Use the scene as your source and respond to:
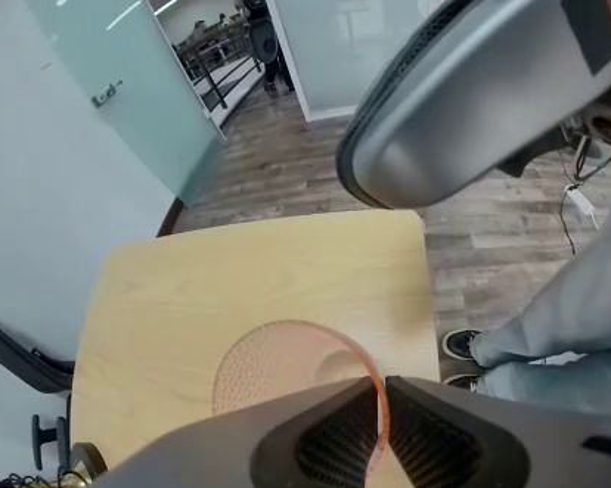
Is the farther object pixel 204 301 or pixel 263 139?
pixel 263 139

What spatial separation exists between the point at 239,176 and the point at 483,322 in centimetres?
188.2

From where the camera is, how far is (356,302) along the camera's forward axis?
7.73 inches

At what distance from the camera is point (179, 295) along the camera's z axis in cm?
28.2

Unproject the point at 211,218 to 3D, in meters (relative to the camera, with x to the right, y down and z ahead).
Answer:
(-0.669, -0.182, 1.631)

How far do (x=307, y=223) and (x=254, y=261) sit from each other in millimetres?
76

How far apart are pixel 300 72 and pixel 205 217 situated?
134.3cm

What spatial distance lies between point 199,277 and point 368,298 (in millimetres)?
211

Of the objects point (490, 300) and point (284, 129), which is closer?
point (490, 300)

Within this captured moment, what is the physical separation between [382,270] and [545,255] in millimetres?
1167

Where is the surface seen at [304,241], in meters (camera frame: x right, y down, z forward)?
(-0.001, -0.003, 0.257)

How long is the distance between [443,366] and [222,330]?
2.649 ft

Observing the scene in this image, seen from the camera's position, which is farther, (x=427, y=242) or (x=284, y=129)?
(x=284, y=129)

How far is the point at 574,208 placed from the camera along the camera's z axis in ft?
2.326

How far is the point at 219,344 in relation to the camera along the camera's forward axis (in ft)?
0.734

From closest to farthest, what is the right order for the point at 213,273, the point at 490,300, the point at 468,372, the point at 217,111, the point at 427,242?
the point at 213,273, the point at 468,372, the point at 490,300, the point at 427,242, the point at 217,111

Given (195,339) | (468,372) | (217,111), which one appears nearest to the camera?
(195,339)

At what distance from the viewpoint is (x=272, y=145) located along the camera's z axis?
191.4 cm

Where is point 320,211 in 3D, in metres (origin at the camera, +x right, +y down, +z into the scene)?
(0.086, -0.190, 1.314)

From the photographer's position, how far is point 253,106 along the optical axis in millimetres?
2584

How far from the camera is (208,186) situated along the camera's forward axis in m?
1.884

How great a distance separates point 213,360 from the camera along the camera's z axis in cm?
21.6

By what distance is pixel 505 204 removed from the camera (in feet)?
2.956
